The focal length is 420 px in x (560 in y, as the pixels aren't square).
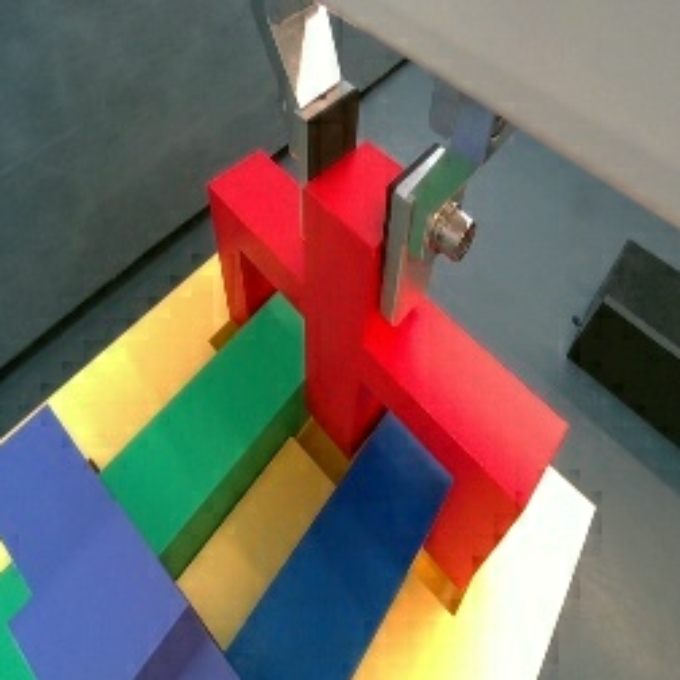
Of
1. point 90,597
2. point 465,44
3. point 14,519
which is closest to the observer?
point 465,44

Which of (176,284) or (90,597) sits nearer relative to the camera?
(90,597)

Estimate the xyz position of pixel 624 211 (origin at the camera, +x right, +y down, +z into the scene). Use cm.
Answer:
(27.5, -9.3, 40.9)

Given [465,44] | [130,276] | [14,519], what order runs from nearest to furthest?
[465,44] < [14,519] < [130,276]

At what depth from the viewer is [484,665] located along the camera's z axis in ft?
0.56

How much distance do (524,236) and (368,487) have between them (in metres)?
0.28

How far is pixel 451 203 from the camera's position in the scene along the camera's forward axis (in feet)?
0.37

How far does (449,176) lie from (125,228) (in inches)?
10.70

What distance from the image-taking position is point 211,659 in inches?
5.01

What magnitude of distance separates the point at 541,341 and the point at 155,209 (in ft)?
0.99

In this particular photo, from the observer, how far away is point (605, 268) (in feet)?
1.21

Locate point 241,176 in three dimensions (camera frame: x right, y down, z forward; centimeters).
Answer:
(-4.4, -5.4, 18.7)

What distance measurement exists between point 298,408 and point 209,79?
24.2 cm

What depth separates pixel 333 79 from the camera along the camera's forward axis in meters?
0.13

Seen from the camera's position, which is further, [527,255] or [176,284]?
[527,255]

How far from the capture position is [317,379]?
7.26 inches

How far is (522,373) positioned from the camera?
1.009 ft

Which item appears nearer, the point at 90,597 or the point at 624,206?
the point at 90,597

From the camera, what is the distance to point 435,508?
6.75 inches

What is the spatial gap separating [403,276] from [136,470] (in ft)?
0.40

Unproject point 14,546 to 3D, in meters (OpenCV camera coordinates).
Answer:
(-0.106, 0.051, 0.135)

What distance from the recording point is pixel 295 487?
19.7 centimetres

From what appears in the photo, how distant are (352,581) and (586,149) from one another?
13.2cm
